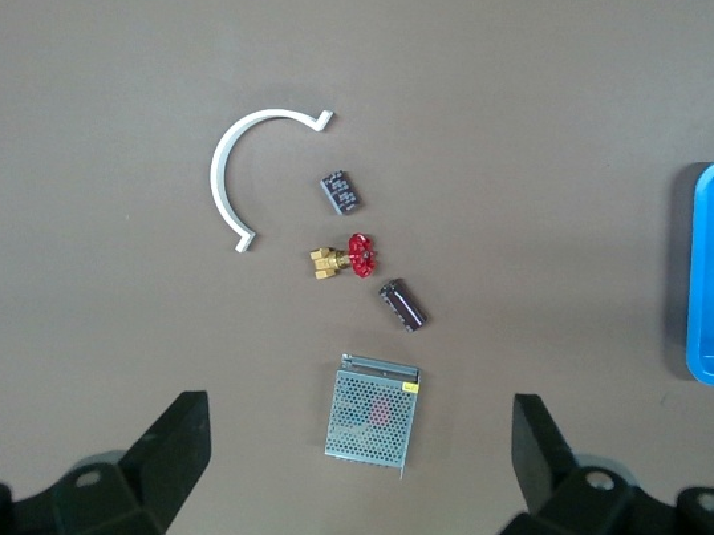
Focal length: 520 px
**Along the tool's pointing axis, how far past the tip is the red valve, in meters? A rough figure will do. Just the number.**
0.42

**From the wrist camera, does the red valve show up left or right of the gripper?**
left

